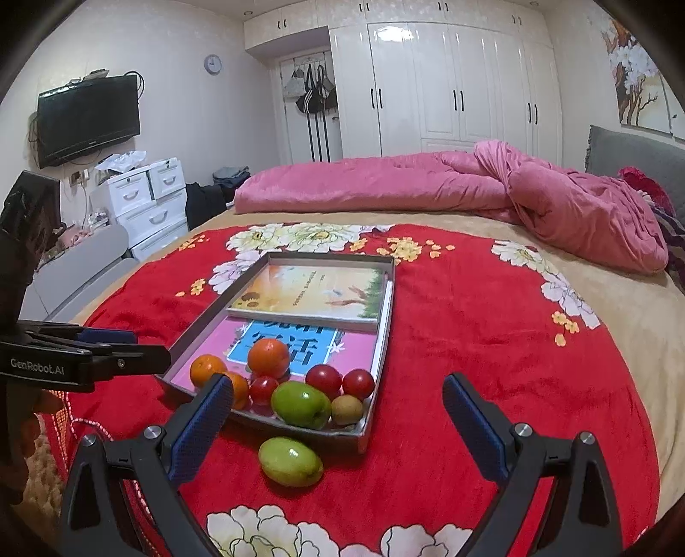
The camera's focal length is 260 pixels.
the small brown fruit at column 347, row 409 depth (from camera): 19.4 centimetres.
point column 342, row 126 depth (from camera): 227.7 centimetres.
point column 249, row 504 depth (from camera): 14.7 centimetres.
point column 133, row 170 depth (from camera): 98.3 centimetres.
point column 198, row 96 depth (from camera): 156.3 centimetres.
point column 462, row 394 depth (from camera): 9.0 centimetres.
